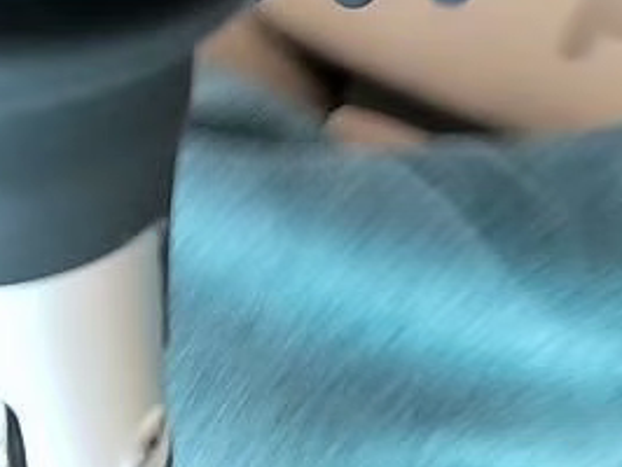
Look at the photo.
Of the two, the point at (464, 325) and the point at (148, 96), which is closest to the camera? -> point at (148, 96)
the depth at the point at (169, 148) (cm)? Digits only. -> 6.0
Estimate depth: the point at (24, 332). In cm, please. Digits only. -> 5.8
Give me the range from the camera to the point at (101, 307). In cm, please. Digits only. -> 5.9
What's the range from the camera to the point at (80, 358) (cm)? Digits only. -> 6.1
